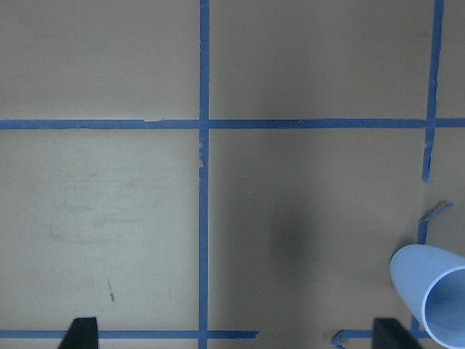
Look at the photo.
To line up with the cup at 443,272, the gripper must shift right.
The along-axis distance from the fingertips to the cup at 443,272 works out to 23.1 centimetres.
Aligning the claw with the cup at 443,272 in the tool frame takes 20.2 centimetres to the right and 6.1 centimetres down.
